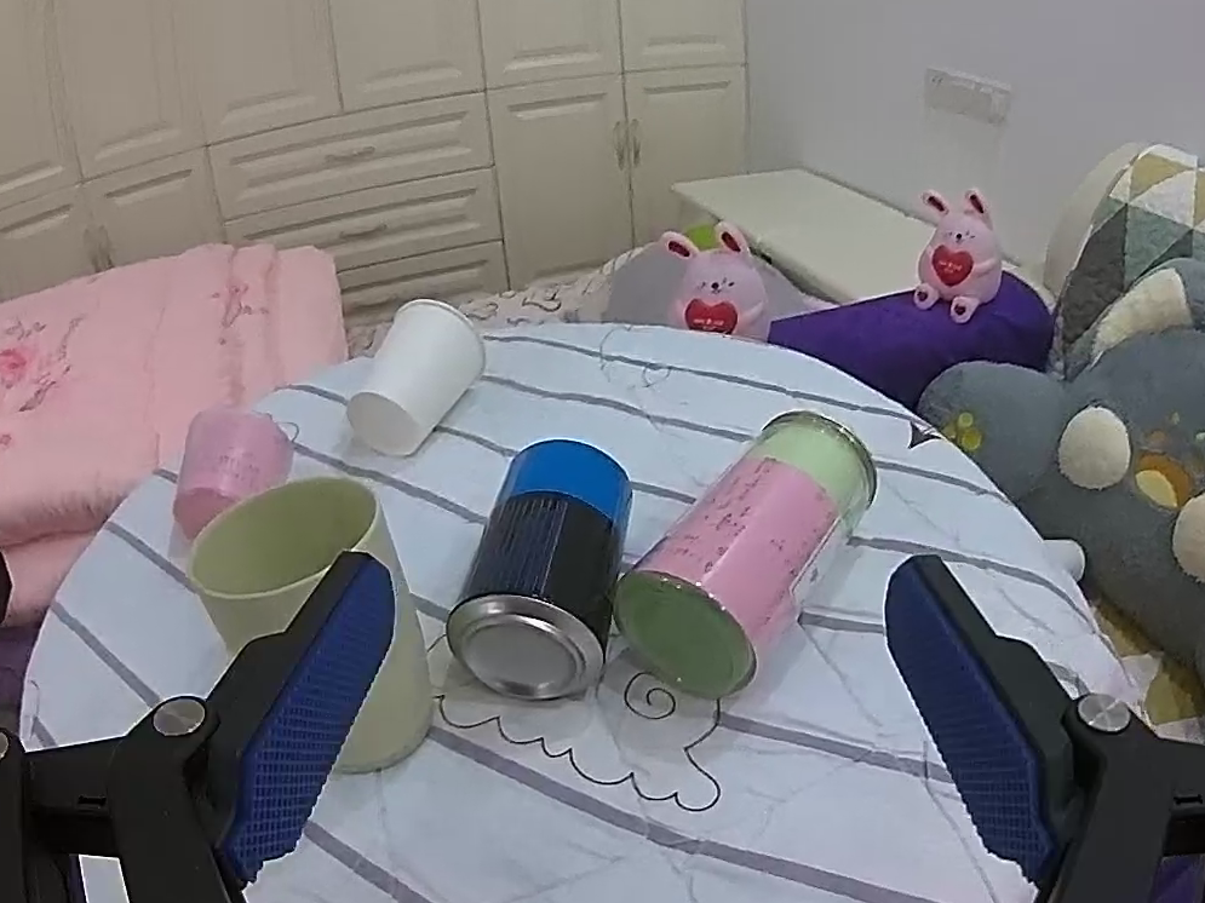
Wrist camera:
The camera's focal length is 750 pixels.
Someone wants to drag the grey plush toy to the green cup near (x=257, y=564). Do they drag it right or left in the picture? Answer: Left.
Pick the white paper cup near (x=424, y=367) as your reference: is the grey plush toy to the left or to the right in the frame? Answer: Right.
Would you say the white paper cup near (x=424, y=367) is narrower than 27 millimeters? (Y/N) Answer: N.
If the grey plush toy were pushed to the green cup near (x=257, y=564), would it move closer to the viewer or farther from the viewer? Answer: Closer.
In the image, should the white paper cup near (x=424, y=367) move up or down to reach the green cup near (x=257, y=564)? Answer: Down.
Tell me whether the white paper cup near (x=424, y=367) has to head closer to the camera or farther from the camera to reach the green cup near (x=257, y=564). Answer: Closer.
